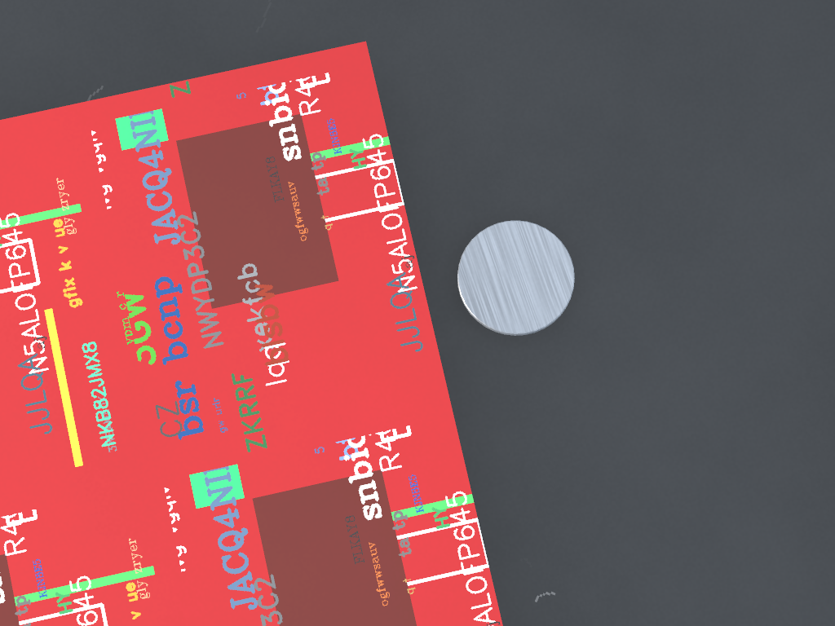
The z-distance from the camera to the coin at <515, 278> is 20.2 in.
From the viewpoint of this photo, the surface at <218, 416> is 19.3 in away.
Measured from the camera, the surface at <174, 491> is 19.2 in away.
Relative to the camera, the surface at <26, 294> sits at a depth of 19.5 in.
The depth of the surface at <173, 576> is 19.0 in.
